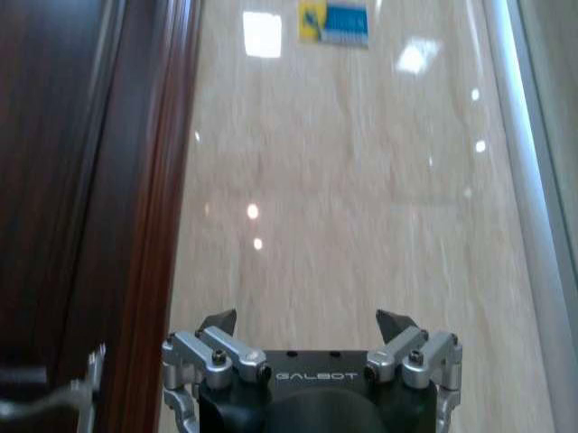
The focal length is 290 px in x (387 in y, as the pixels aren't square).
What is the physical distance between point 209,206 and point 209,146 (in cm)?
7.7

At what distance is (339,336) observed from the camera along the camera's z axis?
1.325 ft

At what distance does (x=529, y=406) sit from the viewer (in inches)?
15.69

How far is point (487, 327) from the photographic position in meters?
0.42

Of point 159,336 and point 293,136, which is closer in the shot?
point 159,336

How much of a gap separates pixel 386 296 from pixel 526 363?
0.21 m

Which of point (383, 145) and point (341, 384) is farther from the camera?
point (383, 145)

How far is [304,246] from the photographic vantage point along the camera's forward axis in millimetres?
434

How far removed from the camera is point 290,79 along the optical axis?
50.7 centimetres

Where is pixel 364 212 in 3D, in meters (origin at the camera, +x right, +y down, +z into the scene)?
(0.113, -0.011, 0.455)

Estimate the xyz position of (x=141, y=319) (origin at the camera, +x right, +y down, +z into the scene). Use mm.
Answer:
(-195, 95, 376)

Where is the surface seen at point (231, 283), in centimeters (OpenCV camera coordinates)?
(-8.5, 6.5, 41.2)

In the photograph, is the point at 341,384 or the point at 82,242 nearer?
the point at 341,384

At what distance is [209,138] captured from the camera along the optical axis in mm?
469

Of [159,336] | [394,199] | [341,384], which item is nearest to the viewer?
[341,384]

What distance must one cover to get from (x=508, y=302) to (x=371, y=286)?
0.686ft

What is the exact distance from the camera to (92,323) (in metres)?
0.45

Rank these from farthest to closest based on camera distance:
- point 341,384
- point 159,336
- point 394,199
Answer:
point 394,199 > point 159,336 > point 341,384

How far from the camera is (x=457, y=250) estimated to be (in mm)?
451

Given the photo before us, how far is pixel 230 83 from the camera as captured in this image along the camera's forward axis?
1.630 ft

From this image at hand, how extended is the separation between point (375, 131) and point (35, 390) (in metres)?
0.60

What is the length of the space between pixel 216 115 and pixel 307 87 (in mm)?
160

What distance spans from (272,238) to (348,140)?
0.587ft
